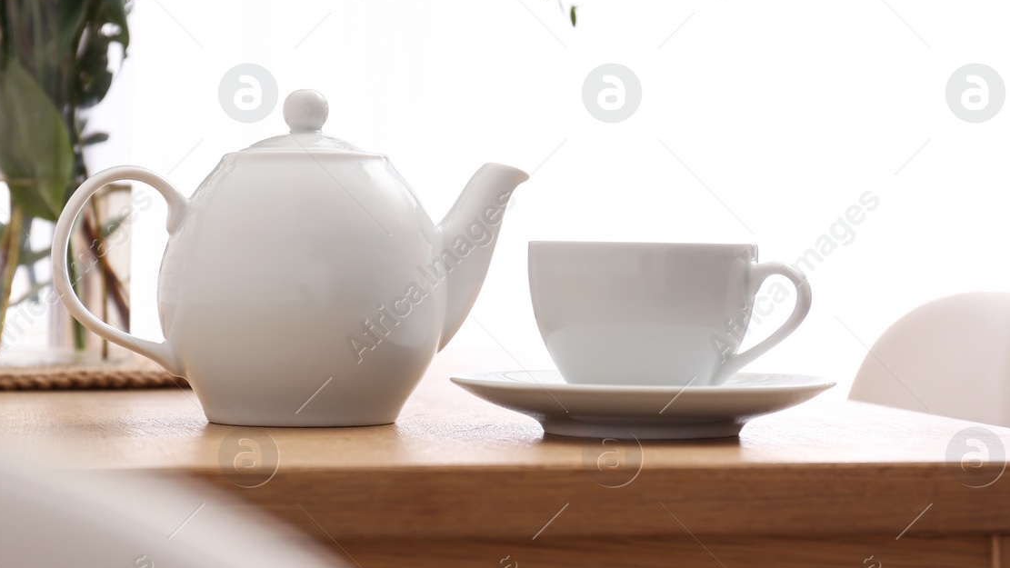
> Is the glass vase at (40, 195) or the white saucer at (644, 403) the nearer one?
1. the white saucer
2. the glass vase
1
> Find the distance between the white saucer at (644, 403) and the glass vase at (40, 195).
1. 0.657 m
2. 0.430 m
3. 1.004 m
2
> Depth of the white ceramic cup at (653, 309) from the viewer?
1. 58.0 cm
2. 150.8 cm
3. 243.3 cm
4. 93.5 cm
4
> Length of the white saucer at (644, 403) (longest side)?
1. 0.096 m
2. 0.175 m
2
